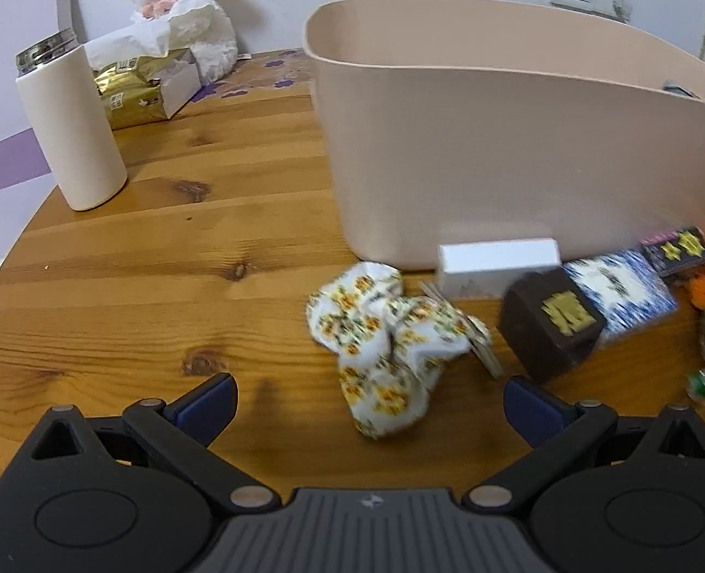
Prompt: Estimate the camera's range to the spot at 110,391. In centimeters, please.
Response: It's 18.0 cm away.

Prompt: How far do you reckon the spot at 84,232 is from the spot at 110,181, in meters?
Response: Close to 0.052 m.

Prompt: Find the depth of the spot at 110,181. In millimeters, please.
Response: About 297 mm from the camera.

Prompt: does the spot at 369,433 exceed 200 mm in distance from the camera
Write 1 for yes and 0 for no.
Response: 0

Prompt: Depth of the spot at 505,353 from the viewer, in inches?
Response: It's roughly 7.1 in from the lens.

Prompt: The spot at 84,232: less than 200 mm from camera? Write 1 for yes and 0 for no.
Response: 0

